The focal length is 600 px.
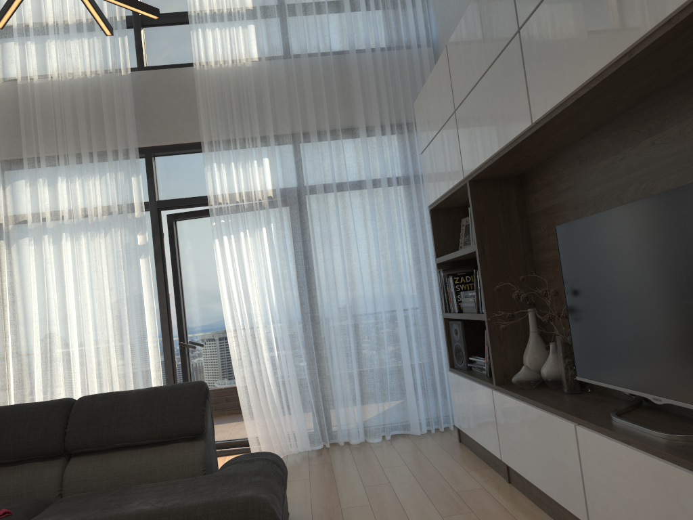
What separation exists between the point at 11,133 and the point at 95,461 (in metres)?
3.03

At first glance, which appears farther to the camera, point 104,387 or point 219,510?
point 104,387

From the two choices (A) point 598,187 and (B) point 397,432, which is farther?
(B) point 397,432

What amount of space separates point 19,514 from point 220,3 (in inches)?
153

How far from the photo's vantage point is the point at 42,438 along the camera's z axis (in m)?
2.79

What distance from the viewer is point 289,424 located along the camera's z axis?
433 cm

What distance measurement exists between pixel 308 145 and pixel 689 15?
351cm

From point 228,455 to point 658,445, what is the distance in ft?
11.6

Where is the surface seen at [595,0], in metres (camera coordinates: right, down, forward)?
(0.76, -0.80, 1.84)

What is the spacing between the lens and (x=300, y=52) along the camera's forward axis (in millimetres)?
4729

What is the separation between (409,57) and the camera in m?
4.92

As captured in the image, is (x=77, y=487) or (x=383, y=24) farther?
(x=383, y=24)

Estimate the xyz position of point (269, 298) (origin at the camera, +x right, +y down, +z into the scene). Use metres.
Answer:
(-0.57, 0.29, 4.49)

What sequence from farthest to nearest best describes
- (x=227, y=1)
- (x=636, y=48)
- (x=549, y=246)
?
1. (x=227, y=1)
2. (x=549, y=246)
3. (x=636, y=48)

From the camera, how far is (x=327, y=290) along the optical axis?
4.67 metres

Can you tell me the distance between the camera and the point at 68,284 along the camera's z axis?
4591 mm

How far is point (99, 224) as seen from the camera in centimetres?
450

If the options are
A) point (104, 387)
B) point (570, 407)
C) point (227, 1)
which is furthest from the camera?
point (227, 1)

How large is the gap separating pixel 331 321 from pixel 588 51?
311 centimetres

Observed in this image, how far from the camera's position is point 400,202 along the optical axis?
4830mm

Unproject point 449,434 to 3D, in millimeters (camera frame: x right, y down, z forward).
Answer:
(775, 1317, 4535)

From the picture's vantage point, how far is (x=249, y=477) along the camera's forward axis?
8.12ft

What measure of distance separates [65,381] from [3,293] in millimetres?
844
